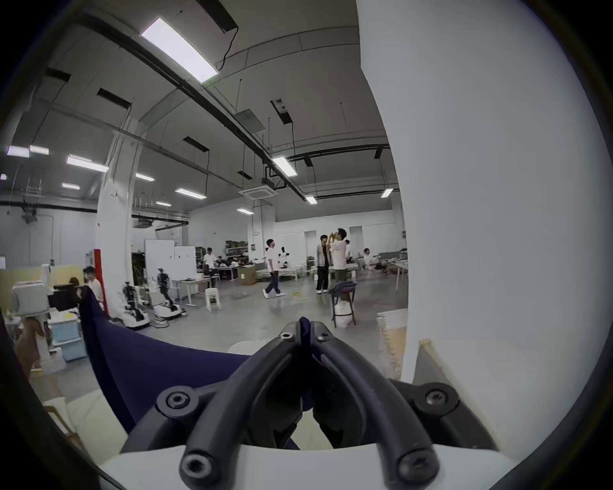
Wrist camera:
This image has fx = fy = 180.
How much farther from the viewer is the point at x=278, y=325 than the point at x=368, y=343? 1.01 m, approximately.
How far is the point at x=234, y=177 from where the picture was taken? It's roughly 8.48 m from the lens.
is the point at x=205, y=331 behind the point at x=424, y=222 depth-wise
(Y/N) Y
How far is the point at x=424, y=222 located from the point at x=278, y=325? ~3.09 m
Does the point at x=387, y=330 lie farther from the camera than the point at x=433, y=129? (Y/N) Y
